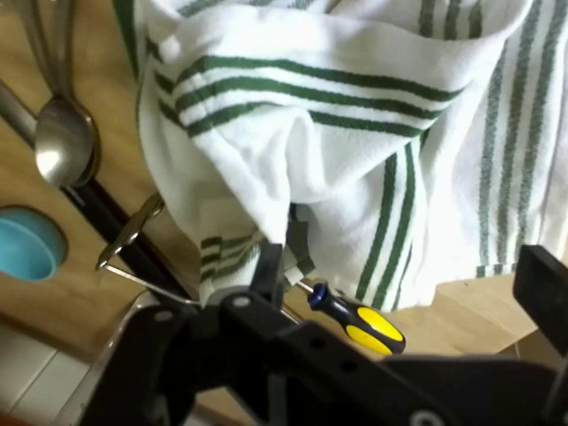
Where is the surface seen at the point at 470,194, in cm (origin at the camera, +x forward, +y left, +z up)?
(23.9, -10.6, 1.1)

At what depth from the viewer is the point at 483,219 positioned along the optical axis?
244 mm

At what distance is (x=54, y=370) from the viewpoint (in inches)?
21.24

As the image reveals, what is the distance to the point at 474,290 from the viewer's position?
12.60 inches

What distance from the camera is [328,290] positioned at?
350mm

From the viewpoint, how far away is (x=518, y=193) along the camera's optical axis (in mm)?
232

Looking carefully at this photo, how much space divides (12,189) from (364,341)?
31.9 cm

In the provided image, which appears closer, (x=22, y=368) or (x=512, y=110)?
(x=512, y=110)

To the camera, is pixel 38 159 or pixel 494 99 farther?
pixel 38 159

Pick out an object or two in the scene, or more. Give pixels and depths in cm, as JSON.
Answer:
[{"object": "yellow-black screwdriver", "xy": [360, 320], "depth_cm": 35.2}]

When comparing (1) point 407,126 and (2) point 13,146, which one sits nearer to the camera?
(1) point 407,126

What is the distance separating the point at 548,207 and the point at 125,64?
0.27 metres

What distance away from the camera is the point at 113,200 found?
353mm

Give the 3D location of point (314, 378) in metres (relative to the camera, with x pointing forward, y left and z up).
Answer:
(0.082, -0.006, -0.031)

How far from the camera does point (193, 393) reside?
0.12 meters

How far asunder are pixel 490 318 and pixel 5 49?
392 mm

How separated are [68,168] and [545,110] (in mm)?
293

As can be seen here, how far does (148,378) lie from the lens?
0.09 meters
